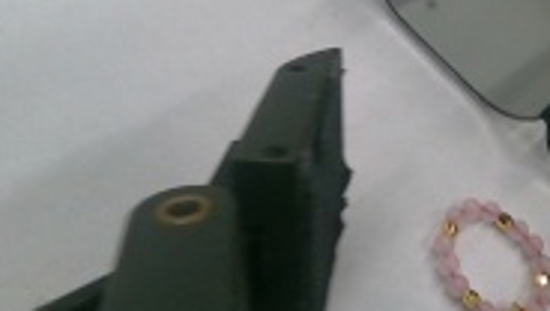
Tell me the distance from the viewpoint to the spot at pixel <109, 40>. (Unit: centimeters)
14.7 cm.
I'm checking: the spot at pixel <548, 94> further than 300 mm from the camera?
No.
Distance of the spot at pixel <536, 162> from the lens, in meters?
0.147 m.
